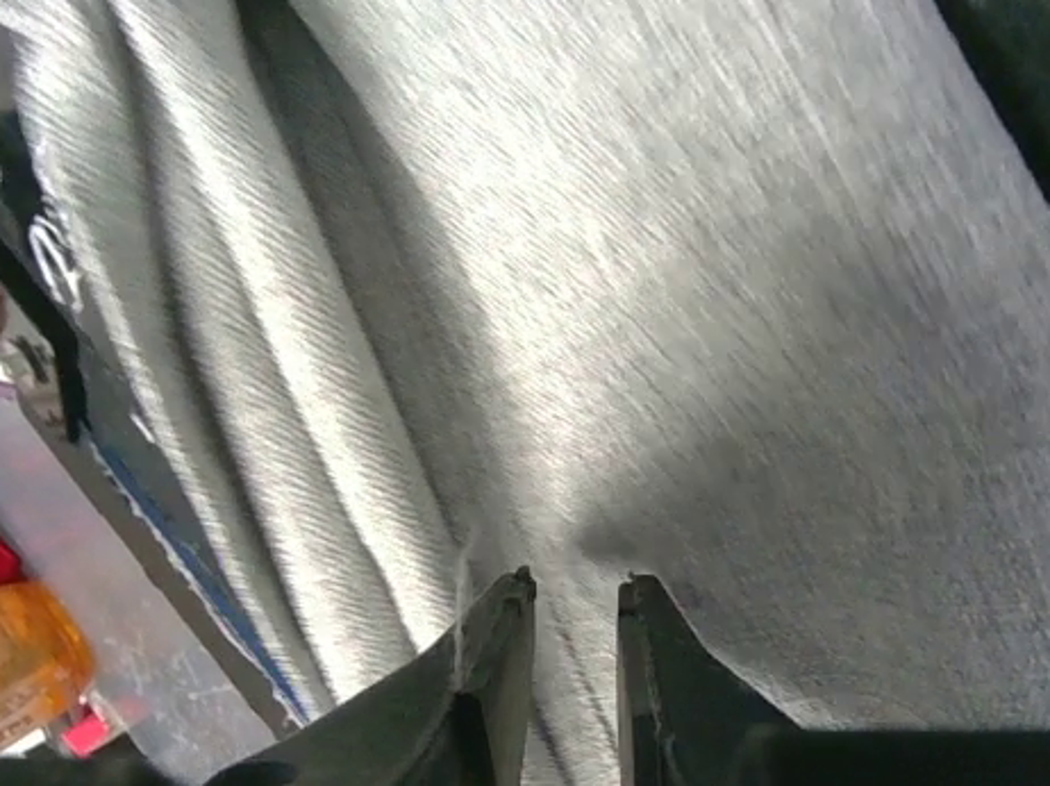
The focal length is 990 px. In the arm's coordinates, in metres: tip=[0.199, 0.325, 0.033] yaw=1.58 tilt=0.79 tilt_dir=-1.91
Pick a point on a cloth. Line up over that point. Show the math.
Cloth: at (587, 291)
Going straight down, the gripper lands at: (609, 564)
Gap right in the image: about -0.003 m
Gap up in the image: about 0.047 m
Image right, in the arm's axes = (cos(yaw), sin(yaw)) = (cos(1.58), sin(1.58)) = (-0.009, 1.000)
Image up, in the arm's axes = (-sin(yaw), cos(yaw)) = (-1.000, -0.009)
Move = gap right * image right + gap up * image up = -0.003 * (-0.009, 1.000) + 0.047 * (-1.000, -0.009) = (-0.047, -0.003) m
New position = tip + move = (0.199, 0.325) + (-0.047, -0.003) = (0.152, 0.322) m
Distance to move = sqrt((-0.047)^2 + (-0.003)^2) = 0.047 m
Already lined up (within 0.02 m)? 0.047 >= 0.02, so no
